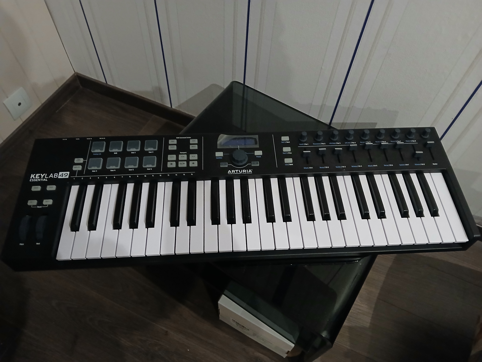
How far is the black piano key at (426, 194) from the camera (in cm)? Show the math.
Endpoints: (419, 172), (436, 216)
True size ≈ 8.5 cm
Size in the image = √((436 − 419)² + (216 − 172)²) = 47 px
Focal length ≈ 360 px
Depth = focal length × true size ÷ size in the image = 360 × 8.5 ÷ 47 = 65.1 cm
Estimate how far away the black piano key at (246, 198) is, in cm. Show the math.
Endpoints: (243, 178), (247, 223)
True size ≈ 7.9 cm
Size in the image = √((247 − 243)² + (223 − 178)²) = 45 px
Depth = focal length × true size ÷ size in the image = 360 × 7.9 ÷ 45 = 63.2 cm
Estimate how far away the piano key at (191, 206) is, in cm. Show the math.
Endpoints: (192, 180), (191, 226)
True size ≈ 7.9 cm
Size in the image = √((192 − 191)² + (226 − 180)²) = 46 px
Depth = focal length × true size ÷ size in the image = 360 × 7.9 ÷ 46 = 61.8 cm
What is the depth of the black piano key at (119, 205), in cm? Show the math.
Endpoints: (122, 182), (116, 229)
True size ≈ 8.1 cm
Size in the image = √((122 − 116)² + (229 − 182)²) = 47 px
Depth = focal length × true size ÷ size in the image = 360 × 8.1 ÷ 47 = 62.0 cm
